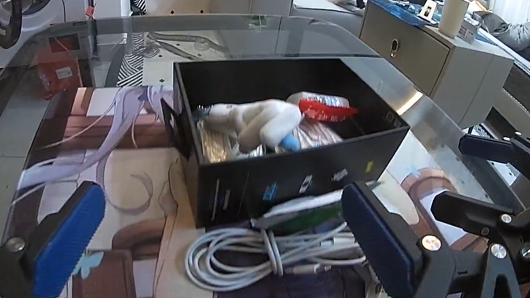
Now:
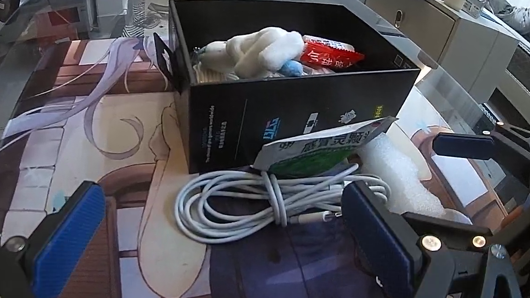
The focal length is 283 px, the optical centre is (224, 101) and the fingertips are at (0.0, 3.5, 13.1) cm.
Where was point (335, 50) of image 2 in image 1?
[331, 107]
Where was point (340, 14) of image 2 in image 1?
[337, 69]
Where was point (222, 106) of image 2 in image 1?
[227, 181]
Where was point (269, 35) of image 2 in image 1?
[269, 111]
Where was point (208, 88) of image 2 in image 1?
[215, 168]
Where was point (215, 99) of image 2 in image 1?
[221, 175]
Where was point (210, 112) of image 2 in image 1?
[216, 183]
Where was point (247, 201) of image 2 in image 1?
[249, 254]
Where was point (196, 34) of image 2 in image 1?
[199, 91]
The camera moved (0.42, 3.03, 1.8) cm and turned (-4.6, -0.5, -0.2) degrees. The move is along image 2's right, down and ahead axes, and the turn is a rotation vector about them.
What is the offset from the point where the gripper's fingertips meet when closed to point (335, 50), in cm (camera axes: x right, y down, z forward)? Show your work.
Same point in image 1: (331, 107)
Lens distortion: too large to triangulate
Estimated depth ~ 23.0 cm
Right of the camera ~ 9.7 cm
Down from the camera ~ -4.4 cm
Offset = (right, down, depth) - fingertips = (9.7, -4.4, 23.0) - (0.0, 3.5, 13.1) = (9.7, -7.9, 9.9) cm
Would the fingertips close on that exact spot? no
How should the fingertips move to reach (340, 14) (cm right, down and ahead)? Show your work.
Same point in image 1: (337, 69)
Lens distortion: too large to triangulate
Estimated depth ~ 26.1 cm
Right of the camera ~ 11.9 cm
Down from the camera ~ -8.8 cm
Offset = (right, down, depth) - fingertips = (11.9, -8.8, 26.1) - (0.0, 3.5, 13.1) = (11.9, -12.3, 13.0) cm
Would the fingertips close on that exact spot? no
